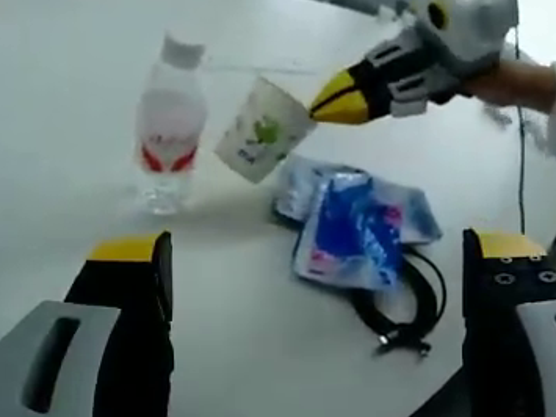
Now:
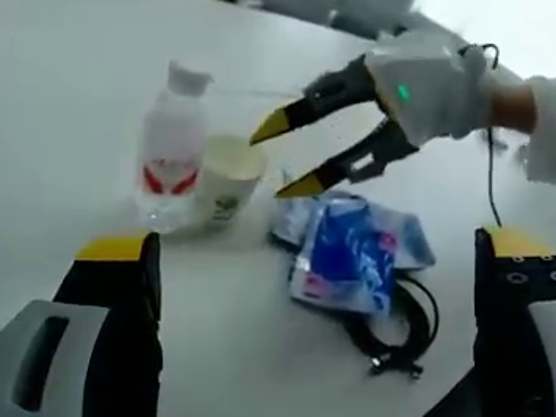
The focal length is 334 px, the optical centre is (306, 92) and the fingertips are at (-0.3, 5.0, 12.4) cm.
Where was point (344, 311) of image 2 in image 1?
[350, 288]
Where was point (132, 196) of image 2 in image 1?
[131, 177]
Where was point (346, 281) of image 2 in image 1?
[352, 257]
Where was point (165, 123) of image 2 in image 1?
[161, 98]
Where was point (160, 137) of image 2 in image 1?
[156, 113]
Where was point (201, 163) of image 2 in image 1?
[199, 139]
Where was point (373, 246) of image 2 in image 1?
[378, 221]
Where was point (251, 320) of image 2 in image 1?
[255, 299]
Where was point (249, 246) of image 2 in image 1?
[251, 223]
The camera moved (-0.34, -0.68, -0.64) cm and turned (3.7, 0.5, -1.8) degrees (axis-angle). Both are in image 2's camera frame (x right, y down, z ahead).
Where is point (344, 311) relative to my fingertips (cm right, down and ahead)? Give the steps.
Match in image 1: (350, 288)
Lens distortion: too large to triangulate
Depth by eye ~ 28.4 cm
Right of the camera ~ 3.9 cm
Down from the camera ~ 22.2 cm
From the fingertips = (right, down, depth) - fingertips = (3.9, 22.2, 28.4) - (-0.3, 5.0, 12.4) = (4.2, 17.2, 16.0) cm
Between the fingers? no
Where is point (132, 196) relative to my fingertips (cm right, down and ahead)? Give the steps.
Match in image 1: (131, 177)
Lens distortion: too large to triangulate
Depth by eye ~ 30.7 cm
Right of the camera ~ -18.5 cm
Down from the camera ~ 11.0 cm
From the fingertips = (right, down, depth) - fingertips = (-18.5, 11.0, 30.7) - (-0.3, 5.0, 12.4) = (-18.2, 6.0, 18.3) cm
Between the fingers? no
